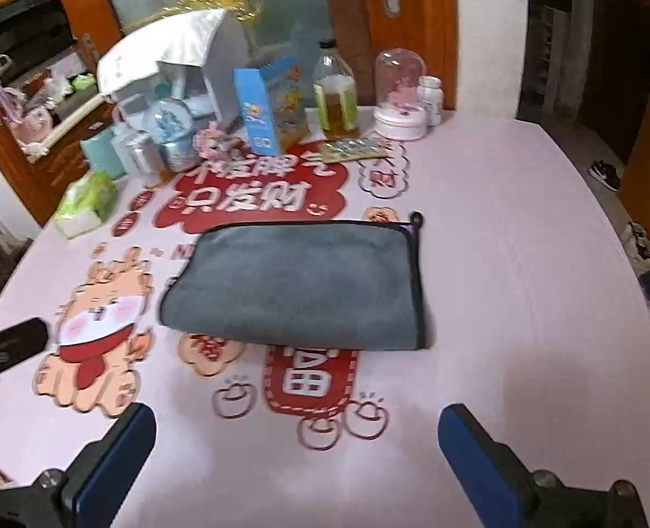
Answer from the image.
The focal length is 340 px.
Q: is the spot at pixel (124, 462) behind the spot at pixel (287, 369) depth-wise
Write 1 for yes and 0 for no.
A: 0
Q: is the spot at pixel (507, 128) behind the spot at pixel (507, 403) depth-wise
Write 1 for yes and 0 for no.
A: 1
Q: is the spot at pixel (436, 184) behind the spot at pixel (306, 414) depth-wise
Write 1 for yes and 0 for no.
A: 1
